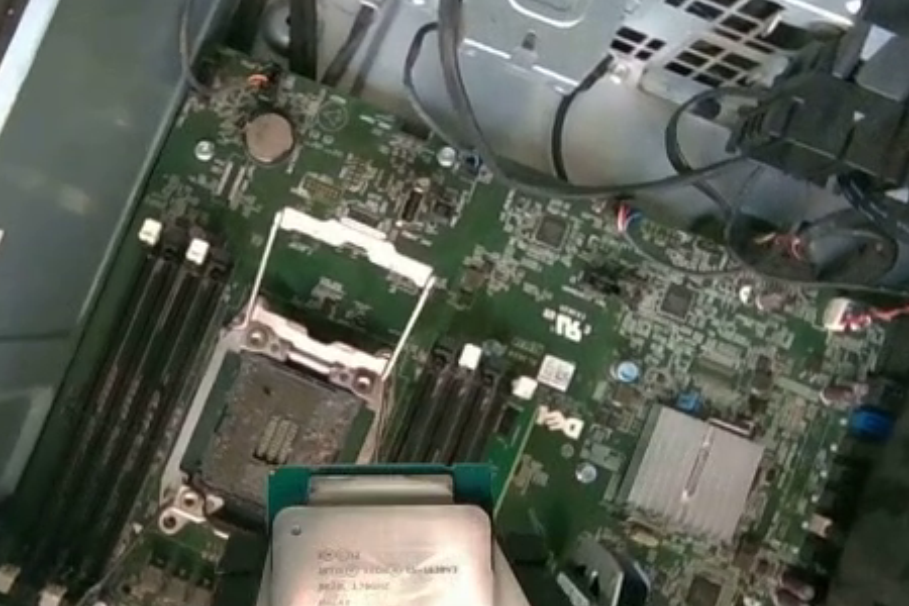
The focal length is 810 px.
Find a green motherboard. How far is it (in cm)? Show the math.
Location: (647, 386)
Edge pixels: (128, 242), (826, 474)
Span in pixels = √((826 - 128)² + (474 - 242)²) = 736 px
Actual span ≈ 30.0 cm
Depth = focal length × actual span / span in pixels = 810 × 30.0 / 736 = 33.0 cm
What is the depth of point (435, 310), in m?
0.33
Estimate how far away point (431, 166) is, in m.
0.33
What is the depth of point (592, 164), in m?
0.35
